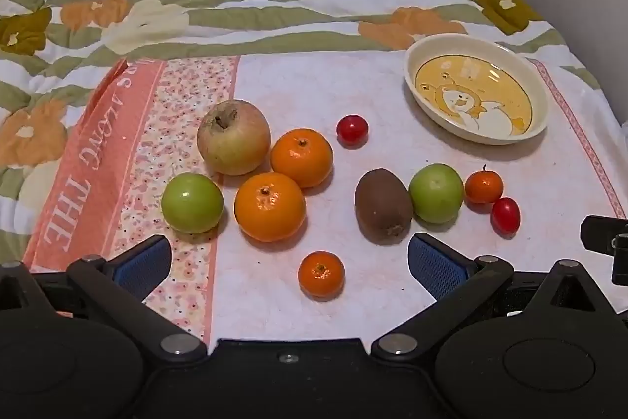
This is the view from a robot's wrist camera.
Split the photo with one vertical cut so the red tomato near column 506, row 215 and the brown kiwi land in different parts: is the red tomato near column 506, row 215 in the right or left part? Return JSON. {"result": "right"}
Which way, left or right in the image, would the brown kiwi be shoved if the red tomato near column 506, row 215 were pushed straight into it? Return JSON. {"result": "left"}
